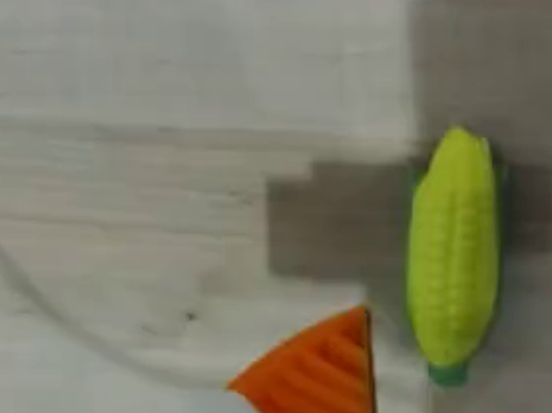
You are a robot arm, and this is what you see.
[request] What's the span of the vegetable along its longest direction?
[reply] 9.6 cm
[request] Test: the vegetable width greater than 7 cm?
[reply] no
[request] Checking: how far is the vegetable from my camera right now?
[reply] 25.2 cm
